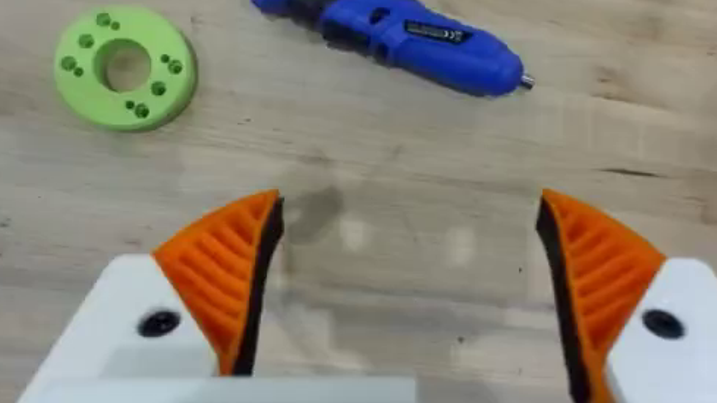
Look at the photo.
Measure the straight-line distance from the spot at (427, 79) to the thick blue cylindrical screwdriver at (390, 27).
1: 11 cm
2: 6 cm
2
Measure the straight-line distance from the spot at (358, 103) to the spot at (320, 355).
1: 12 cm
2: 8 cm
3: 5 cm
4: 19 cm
4
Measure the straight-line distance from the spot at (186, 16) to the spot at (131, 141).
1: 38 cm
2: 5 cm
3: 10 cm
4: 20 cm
3
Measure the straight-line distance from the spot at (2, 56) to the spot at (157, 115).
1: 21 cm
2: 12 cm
2
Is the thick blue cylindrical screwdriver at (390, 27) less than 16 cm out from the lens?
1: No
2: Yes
1
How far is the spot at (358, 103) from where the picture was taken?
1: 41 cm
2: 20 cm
1
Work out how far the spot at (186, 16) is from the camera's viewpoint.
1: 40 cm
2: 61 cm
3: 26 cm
1
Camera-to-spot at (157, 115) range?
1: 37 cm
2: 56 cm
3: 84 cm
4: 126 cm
1
